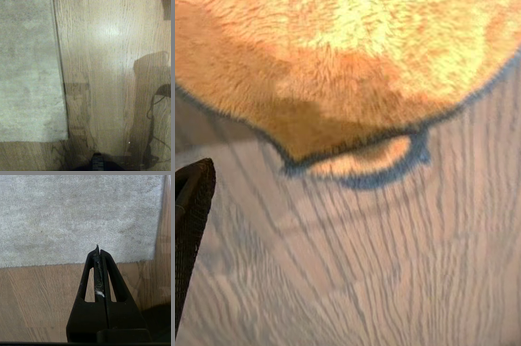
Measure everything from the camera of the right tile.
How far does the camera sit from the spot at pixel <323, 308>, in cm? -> 28.7 cm
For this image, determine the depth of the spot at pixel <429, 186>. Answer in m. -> 0.242 m
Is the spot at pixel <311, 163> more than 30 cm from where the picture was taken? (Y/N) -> N
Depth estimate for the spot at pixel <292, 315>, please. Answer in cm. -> 28.1 cm
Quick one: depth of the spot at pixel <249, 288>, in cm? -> 24.9 cm
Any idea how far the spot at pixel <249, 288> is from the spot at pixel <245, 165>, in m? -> 0.091 m
